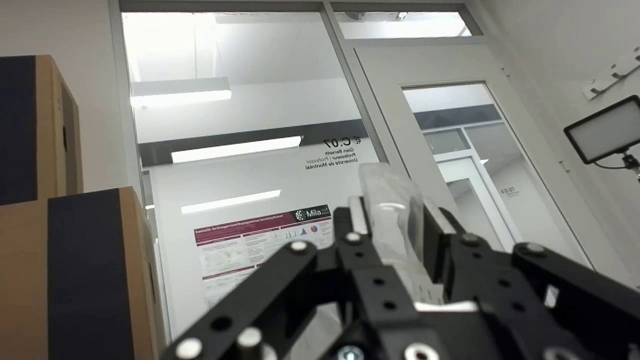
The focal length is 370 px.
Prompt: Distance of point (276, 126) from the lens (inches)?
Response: Roughly 70.0 inches

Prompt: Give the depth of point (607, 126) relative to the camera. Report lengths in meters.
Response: Roughly 0.812 meters

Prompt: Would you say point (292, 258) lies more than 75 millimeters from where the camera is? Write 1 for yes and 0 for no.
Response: 1

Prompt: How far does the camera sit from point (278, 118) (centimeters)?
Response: Roughly 178.9 centimeters

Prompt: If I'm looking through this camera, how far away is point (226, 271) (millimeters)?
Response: Roughly 1745 millimeters

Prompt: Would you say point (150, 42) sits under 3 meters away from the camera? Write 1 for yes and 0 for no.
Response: 1

